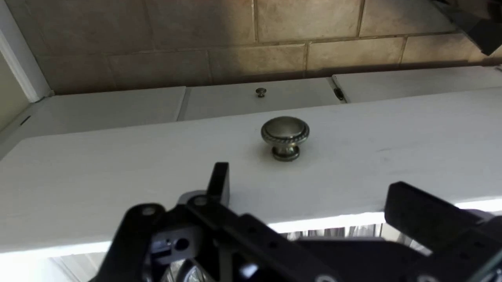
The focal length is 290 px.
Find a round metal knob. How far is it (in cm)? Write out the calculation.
Pixel: (284, 130)
Edges: (273, 156), (292, 117)
Size in pixels = sqrt((292 - 273)^2 + (156 - 117)^2) = 43 px
Actual size ≈ 2.7 cm
Distance = focal length * actual size / size in pixels = 290 * 2.7 / 43 = 18.2 cm
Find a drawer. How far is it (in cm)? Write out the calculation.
Pixel: (217, 101)
Edges: (183, 104), (333, 88)
Size in pixels = sqrt((333 - 183)^2 + (104 - 88)^2) = 151 px
Actual size ≈ 41.9 cm
Distance = focal length * actual size / size in pixels = 290 * 41.9 / 151 = 80.5 cm
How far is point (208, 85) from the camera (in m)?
0.937
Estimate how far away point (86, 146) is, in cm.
20.9
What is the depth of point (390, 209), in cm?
14.4
